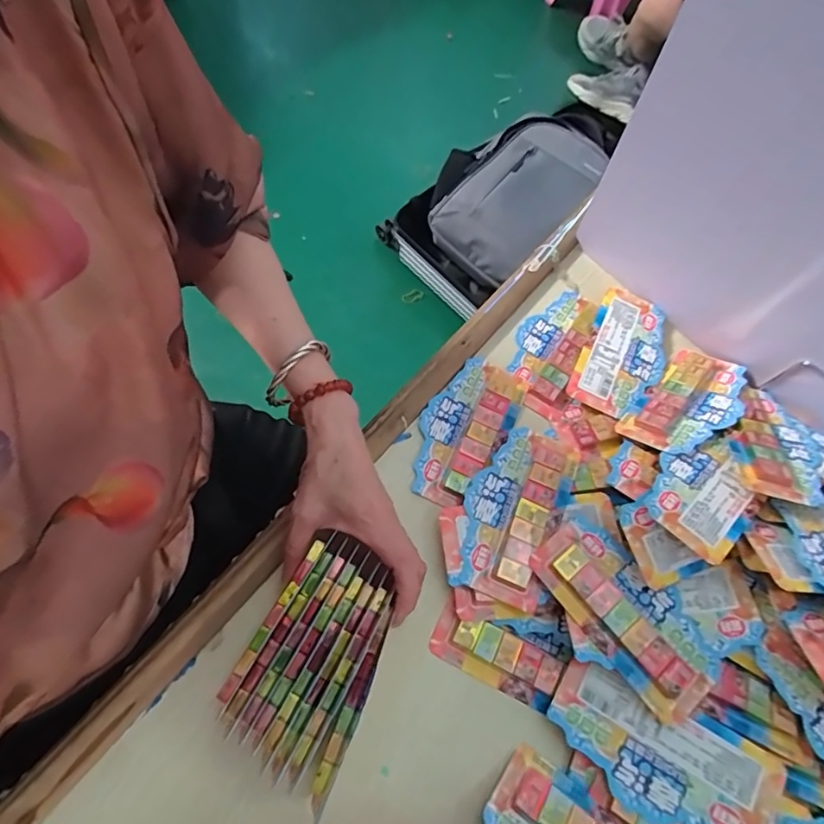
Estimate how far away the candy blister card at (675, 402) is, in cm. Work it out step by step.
Edges: (728, 362), (654, 448)
Real size ≈ 10.4 cm
Size in the image = √((728 - 654)² + (448 - 362)²) = 113 px
Focal length ≈ 520 px
Distance from the camera = focal length × real size / size in the image = 520 × 10.4 / 113 = 47.9 cm
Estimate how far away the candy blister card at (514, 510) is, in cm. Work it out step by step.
Edges: (525, 429), (480, 592)
Real size ≈ 14.0 cm
Size in the image = √((525 - 480)² + (592 - 429)²) = 169 px
Distance from the camera = focal length × real size / size in the image = 520 × 14.0 / 169 = 43.1 cm
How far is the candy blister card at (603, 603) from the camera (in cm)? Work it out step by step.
Edges: (554, 530), (699, 704)
Real size ≈ 17.0 cm
Size in the image = √((699 - 554)² + (704 - 530)²) = 226 px
Distance from the camera = focal length × real size / size in the image = 520 × 17.0 / 226 = 39.1 cm
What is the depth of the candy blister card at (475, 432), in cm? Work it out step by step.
Edges: (501, 369), (416, 494)
Real size ≈ 13.7 cm
Size in the image = √((501 - 416)² + (494 - 369)²) = 151 px
Distance from the camera = focal length × real size / size in the image = 520 × 13.7 / 151 = 47.2 cm
